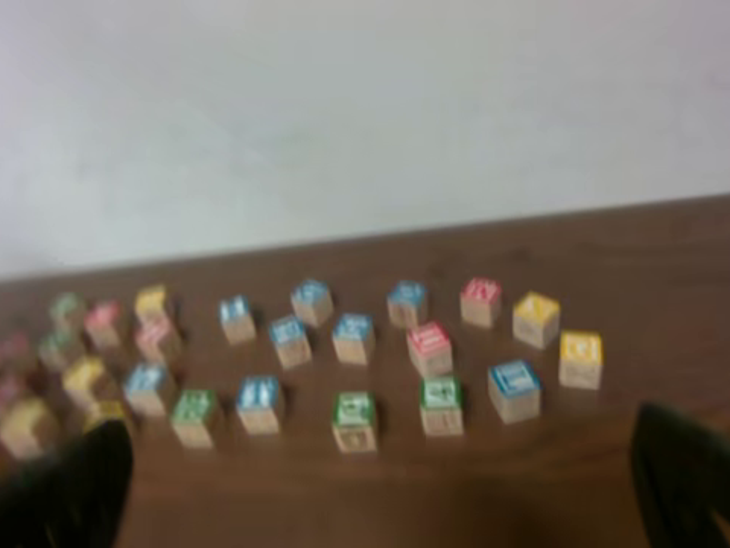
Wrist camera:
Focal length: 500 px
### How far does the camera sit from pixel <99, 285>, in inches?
26.1 inches

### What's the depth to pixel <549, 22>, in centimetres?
47.3 centimetres

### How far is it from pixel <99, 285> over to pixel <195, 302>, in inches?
6.9 inches

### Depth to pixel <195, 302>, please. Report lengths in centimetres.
58.7 centimetres

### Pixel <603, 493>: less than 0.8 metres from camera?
yes

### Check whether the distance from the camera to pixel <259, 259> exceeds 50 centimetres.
yes

